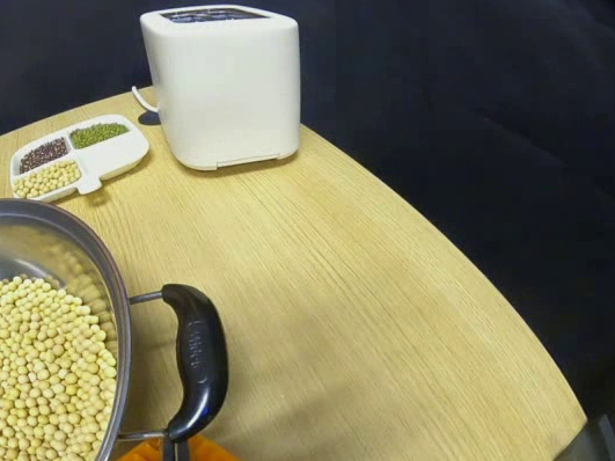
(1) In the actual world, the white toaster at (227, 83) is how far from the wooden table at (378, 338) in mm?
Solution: 233
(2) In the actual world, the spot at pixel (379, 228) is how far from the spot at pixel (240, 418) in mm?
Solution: 192
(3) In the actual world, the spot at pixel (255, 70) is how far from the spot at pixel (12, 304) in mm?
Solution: 270
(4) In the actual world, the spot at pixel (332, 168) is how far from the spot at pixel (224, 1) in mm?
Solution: 483
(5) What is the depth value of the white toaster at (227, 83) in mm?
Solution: 270
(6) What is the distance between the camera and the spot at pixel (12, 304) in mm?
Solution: 185
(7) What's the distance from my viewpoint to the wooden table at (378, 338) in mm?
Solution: 222
